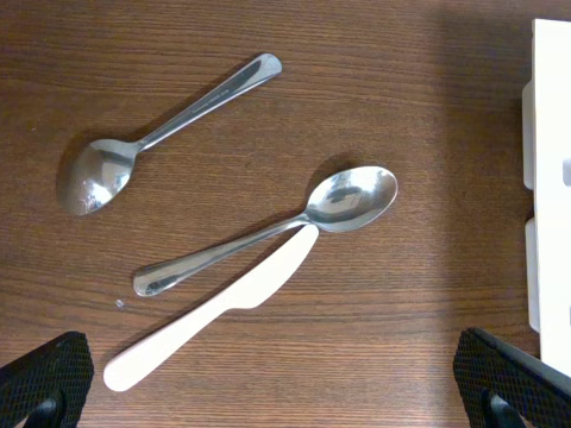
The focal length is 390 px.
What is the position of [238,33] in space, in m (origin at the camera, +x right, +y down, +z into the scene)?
(-0.036, -0.137, 0.293)

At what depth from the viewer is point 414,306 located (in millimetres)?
278

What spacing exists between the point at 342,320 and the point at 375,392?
0.055 metres

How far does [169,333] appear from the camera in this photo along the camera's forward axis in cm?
26.3

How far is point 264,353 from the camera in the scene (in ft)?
0.879

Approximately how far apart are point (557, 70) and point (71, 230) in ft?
1.121

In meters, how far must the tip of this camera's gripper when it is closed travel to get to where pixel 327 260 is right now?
0.186

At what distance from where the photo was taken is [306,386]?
0.267 metres

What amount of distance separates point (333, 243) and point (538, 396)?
0.212 m

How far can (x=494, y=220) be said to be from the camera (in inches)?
11.40

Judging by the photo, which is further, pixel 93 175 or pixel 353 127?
pixel 353 127

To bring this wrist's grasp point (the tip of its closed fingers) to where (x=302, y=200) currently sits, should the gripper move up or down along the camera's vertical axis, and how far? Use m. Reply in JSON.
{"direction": "up", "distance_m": 0.044}

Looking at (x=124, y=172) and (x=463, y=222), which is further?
(x=463, y=222)

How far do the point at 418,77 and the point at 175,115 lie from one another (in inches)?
7.34

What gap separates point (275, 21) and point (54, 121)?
0.594 ft

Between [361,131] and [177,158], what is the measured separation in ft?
0.449

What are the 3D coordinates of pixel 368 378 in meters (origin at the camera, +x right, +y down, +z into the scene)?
(0.058, 0.115, 0.271)

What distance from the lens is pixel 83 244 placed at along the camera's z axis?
268 mm

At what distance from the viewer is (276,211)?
28.0cm

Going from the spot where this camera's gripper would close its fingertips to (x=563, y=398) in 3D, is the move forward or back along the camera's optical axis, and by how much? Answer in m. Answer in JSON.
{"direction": "back", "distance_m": 0.032}

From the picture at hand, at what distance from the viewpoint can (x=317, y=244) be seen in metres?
0.278

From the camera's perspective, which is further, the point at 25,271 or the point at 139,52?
the point at 139,52

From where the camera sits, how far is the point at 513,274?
0.938ft

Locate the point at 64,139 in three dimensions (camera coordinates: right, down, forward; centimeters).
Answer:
(-16.0, -5.4, 27.5)

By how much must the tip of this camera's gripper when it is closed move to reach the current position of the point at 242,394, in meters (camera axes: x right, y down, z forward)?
(-0.027, 0.090, 0.169)
